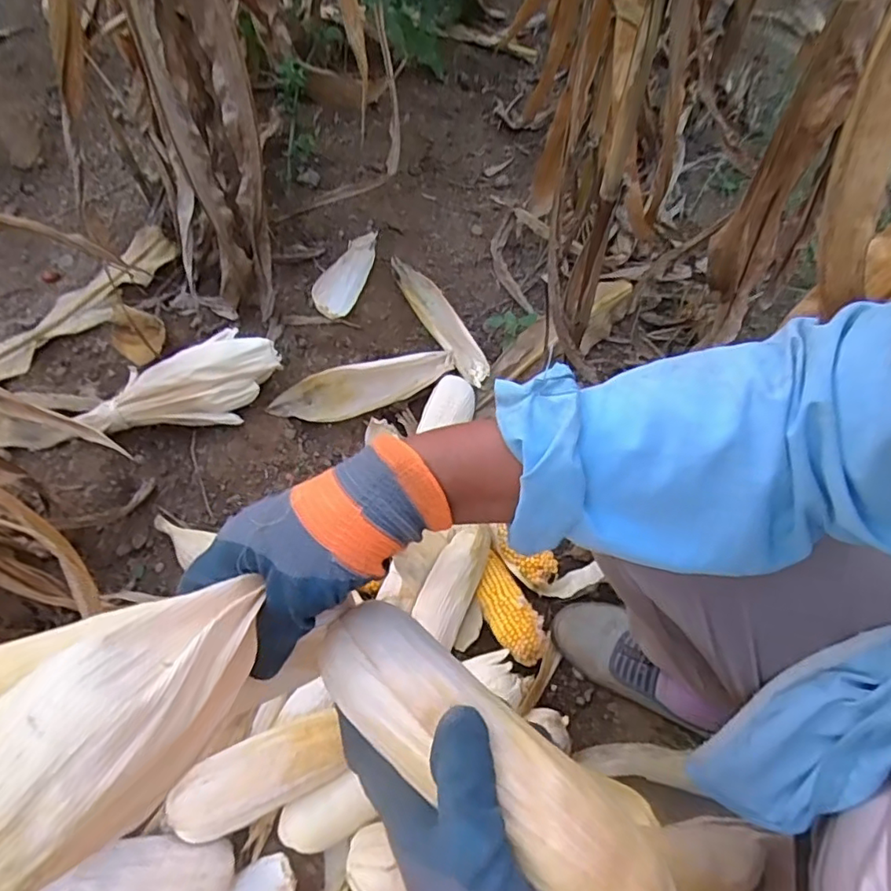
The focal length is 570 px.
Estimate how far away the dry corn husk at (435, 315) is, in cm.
90.8
